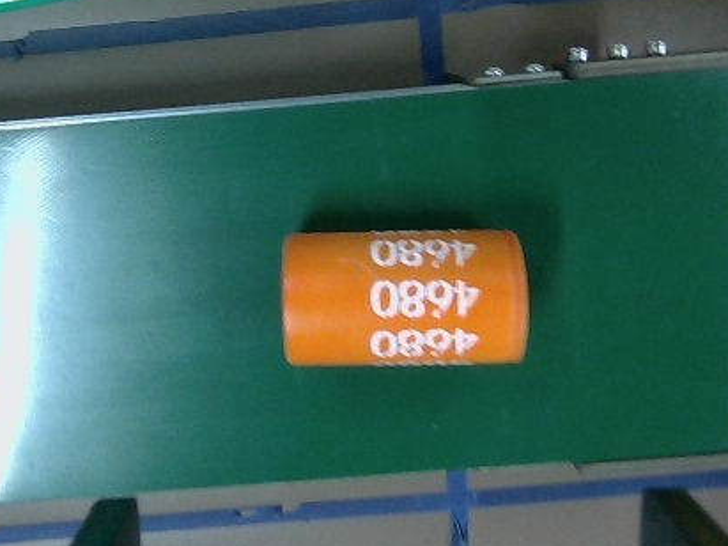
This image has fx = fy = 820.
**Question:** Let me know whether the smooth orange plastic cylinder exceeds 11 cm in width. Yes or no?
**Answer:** no

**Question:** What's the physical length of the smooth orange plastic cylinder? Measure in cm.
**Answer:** Best guess, 8.1 cm.

